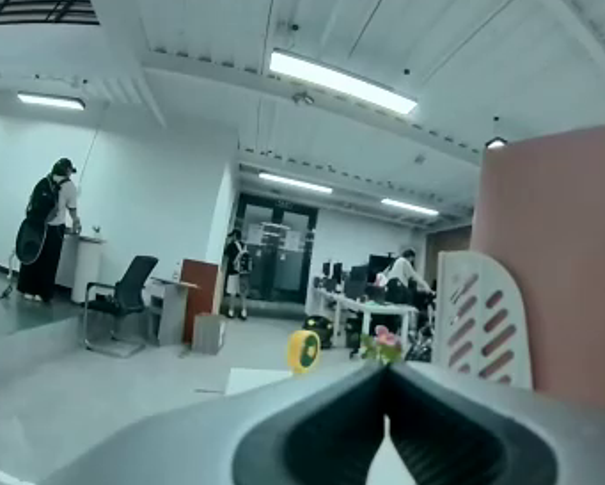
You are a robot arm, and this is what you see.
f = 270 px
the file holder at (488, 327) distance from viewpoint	216 mm
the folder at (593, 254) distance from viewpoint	126 mm
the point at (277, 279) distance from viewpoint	5058 mm
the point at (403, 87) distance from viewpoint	2227 mm
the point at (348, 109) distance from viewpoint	2677 mm
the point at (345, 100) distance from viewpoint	2663 mm
